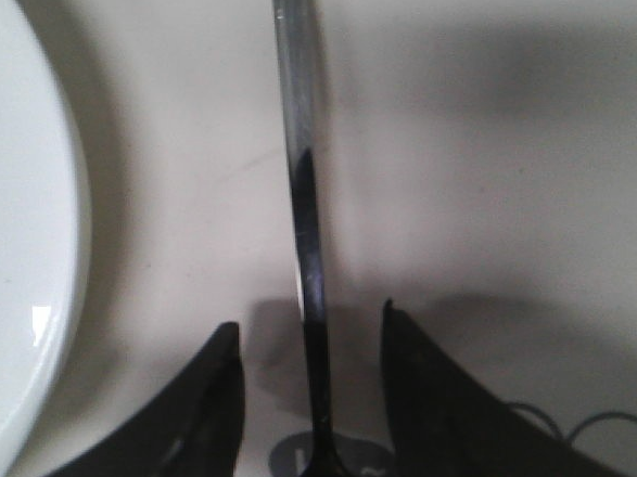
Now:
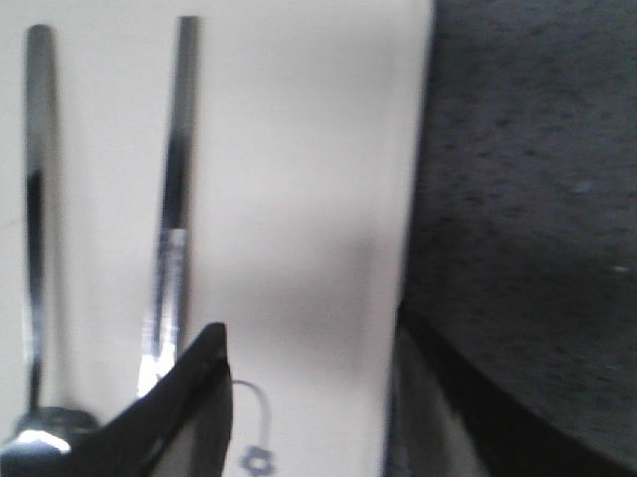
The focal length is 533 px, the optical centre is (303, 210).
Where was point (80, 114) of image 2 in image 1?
out of view
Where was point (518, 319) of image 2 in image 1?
out of view
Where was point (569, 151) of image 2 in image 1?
out of view
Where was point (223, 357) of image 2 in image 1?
on the gripper
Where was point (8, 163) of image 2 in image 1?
[248, 72]
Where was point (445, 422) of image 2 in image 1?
on the gripper
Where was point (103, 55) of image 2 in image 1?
out of view
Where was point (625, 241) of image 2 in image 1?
out of view
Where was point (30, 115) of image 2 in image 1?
[282, 2]
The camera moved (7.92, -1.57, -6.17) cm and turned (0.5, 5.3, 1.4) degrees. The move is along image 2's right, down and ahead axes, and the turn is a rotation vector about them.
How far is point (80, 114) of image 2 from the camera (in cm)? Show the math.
In image 1: out of view, so can't triangulate
Depth ≈ 19.3 cm
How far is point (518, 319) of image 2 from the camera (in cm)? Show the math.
In image 1: out of view, so can't triangulate
Depth ≈ 18.4 cm
